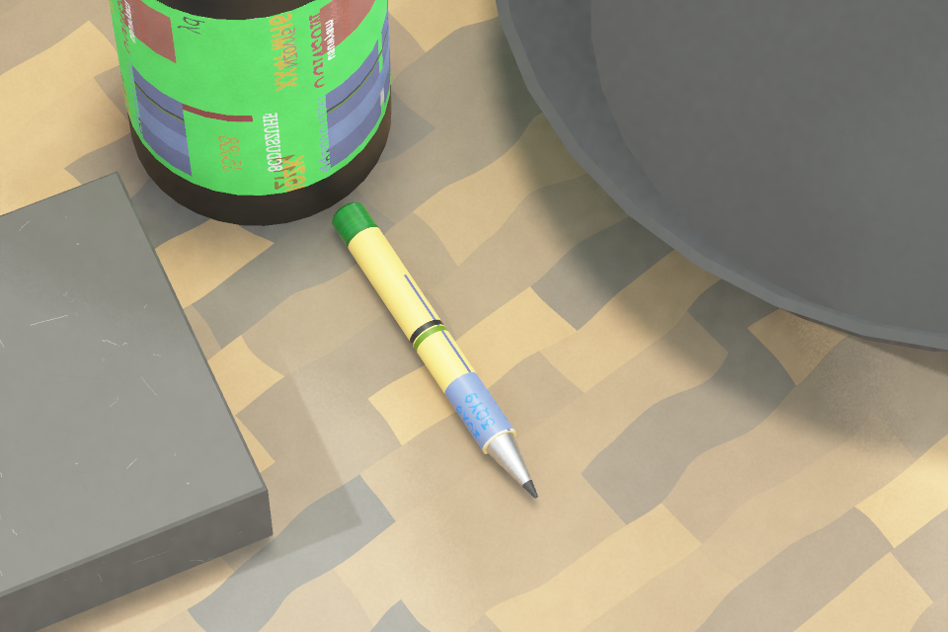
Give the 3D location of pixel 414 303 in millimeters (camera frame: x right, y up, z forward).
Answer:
(-15, 3, 854)

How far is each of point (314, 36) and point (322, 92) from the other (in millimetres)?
25

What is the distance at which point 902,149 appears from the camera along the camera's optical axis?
0.881 m

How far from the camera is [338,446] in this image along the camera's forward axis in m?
0.846

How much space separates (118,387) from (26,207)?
55mm

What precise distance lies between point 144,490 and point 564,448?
4.09 inches

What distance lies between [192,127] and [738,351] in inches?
5.65

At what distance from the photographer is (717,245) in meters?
0.868

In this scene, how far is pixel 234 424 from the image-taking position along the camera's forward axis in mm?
820

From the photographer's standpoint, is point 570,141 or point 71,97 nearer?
point 570,141

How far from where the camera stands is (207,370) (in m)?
0.826

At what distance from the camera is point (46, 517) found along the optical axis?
808mm

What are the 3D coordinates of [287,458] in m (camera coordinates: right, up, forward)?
(-0.045, -0.034, 0.844)

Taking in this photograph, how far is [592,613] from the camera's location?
0.825 metres

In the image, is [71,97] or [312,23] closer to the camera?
[312,23]

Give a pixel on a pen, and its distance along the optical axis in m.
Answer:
(432, 340), 0.850 m

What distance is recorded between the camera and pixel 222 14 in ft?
2.601
